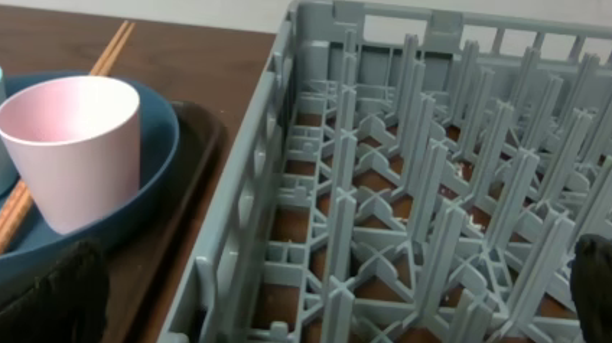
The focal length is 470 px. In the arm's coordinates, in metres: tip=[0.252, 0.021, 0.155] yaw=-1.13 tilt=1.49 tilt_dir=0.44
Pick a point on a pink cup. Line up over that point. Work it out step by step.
Pink cup: at (68, 124)
Going straight down, the gripper lands: below the picture
Error right in the picture ≈ -0.167 m
Error up in the picture ≈ 0.194 m
Picture right, in the arm's axes = (cos(yaw), sin(yaw)) = (cos(-1.13), sin(-1.13)) = (0.427, -0.904)
Picture up, in the arm's axes = (-sin(yaw), cos(yaw)) = (0.904, 0.427)
Move = error right × picture right + error up × picture up = -0.167 × (0.427, -0.904) + 0.194 × (0.904, 0.427) = (0.104, 0.234) m
Goal = tip + move = (0.252, 0.021) + (0.104, 0.234) = (0.356, 0.255) m
Distance to move = √(0.104² + 0.234²) = 0.256 m
Lined up already (within 0.02 m)? 0.256 ≥ 0.02, so no
